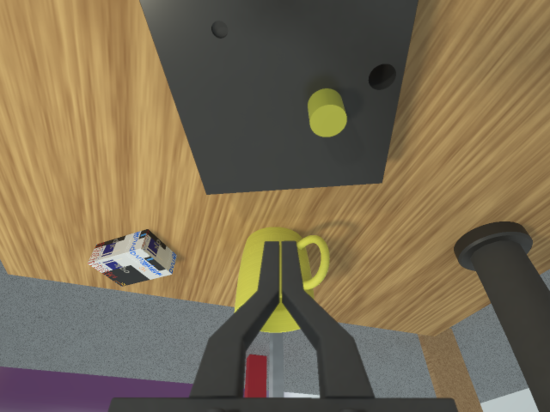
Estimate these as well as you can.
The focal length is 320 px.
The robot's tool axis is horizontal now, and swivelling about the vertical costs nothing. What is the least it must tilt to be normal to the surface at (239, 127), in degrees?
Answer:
90°
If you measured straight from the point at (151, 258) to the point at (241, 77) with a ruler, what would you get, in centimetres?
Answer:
28.0 cm
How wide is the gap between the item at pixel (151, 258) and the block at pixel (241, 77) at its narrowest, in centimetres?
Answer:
14.4 cm
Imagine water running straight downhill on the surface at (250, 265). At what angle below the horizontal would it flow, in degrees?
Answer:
87°
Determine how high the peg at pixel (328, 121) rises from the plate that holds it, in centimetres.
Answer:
2.4 cm
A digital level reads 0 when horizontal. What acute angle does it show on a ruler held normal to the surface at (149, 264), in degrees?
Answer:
90°
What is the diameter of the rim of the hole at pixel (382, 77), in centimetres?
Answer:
2.0 cm
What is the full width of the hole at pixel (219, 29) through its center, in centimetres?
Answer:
1.1 cm
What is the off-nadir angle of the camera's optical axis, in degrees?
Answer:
46°
